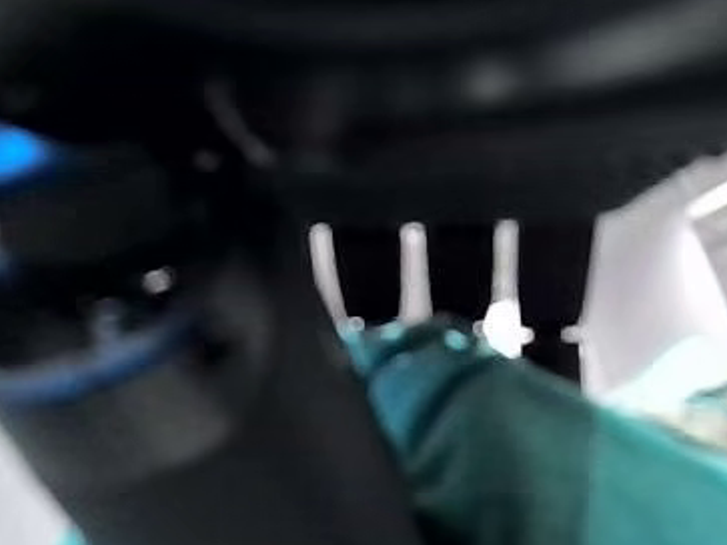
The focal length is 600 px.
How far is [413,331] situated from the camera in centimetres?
12.4

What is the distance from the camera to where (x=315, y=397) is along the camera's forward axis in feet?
0.212

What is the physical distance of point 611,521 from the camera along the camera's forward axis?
8.9 centimetres

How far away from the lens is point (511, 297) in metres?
0.138

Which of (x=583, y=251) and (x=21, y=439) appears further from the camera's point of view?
(x=583, y=251)

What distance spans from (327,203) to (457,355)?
5.8cm

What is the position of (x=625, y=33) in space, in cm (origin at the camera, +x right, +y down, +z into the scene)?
(2.1, -1.9, 4.9)

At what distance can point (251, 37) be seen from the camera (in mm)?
52

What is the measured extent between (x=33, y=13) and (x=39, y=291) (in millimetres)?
24

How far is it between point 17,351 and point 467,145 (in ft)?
0.149

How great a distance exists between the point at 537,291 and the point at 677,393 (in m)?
0.046

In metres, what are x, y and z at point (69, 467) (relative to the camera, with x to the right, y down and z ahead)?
(-0.027, 0.018, 0.059)

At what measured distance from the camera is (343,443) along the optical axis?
6.8 centimetres

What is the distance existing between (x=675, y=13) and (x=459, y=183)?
0.95 inches

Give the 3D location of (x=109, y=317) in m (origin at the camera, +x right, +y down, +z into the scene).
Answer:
(-0.024, 0.005, 0.062)

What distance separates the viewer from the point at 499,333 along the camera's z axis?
0.140 metres

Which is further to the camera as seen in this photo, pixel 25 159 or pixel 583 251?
pixel 583 251

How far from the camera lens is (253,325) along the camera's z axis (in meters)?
0.059

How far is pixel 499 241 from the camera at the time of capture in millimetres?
129

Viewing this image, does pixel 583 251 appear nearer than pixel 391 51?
No

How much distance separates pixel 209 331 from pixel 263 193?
0.015 metres
